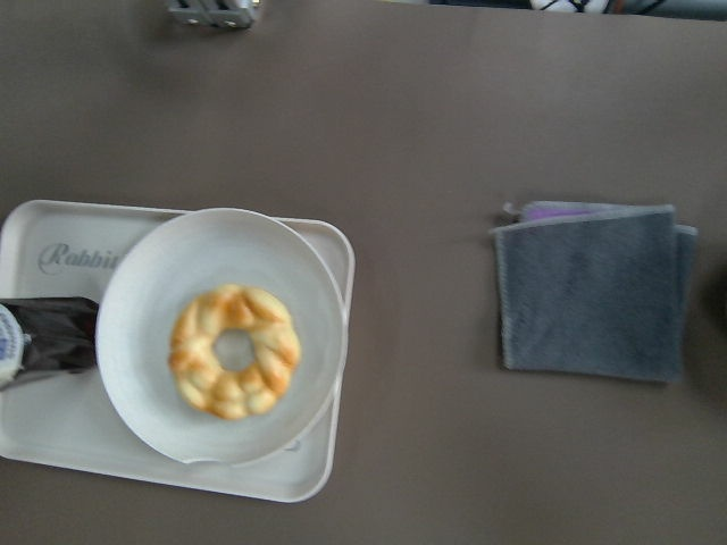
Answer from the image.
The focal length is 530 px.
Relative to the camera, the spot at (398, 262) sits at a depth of 16.1 inches.
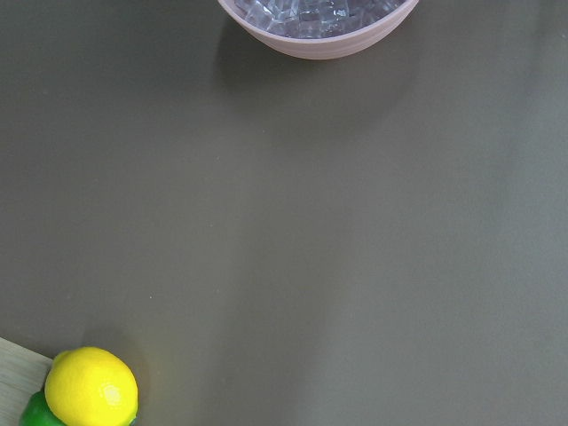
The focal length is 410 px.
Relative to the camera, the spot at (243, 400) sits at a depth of 15.2 inches.
